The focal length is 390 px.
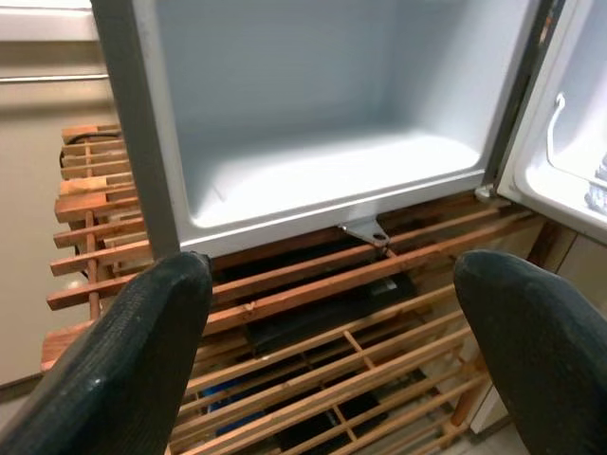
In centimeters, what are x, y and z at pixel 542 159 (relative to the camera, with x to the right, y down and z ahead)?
(24.0, -7.0, 39.0)

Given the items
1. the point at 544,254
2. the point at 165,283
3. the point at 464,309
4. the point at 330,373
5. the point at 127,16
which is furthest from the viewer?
the point at 544,254

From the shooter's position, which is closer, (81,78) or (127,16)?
(127,16)

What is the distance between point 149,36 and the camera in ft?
0.738

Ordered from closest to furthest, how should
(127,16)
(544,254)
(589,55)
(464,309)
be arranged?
(464,309), (127,16), (589,55), (544,254)

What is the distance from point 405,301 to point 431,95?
0.268 meters

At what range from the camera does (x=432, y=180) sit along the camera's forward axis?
0.422 metres

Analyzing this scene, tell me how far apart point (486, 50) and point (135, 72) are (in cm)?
35.4

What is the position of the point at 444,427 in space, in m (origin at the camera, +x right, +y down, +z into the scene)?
(0.302, 0.440, 0.849)

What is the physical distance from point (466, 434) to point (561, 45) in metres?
0.837

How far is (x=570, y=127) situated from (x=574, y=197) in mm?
72

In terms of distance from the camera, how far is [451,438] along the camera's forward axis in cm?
84.8

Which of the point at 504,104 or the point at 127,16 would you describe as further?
the point at 504,104

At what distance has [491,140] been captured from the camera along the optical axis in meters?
0.430

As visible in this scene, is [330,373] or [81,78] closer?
[330,373]

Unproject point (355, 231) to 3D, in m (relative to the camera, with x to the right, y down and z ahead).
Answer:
(0.047, 0.004, 0.381)

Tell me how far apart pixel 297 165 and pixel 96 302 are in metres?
0.239

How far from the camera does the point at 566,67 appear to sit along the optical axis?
0.346 m

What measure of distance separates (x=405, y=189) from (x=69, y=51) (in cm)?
50.1

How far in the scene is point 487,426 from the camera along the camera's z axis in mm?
888

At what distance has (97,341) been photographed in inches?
2.40

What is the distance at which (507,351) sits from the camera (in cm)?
8.0

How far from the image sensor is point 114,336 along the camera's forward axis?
0.062 meters
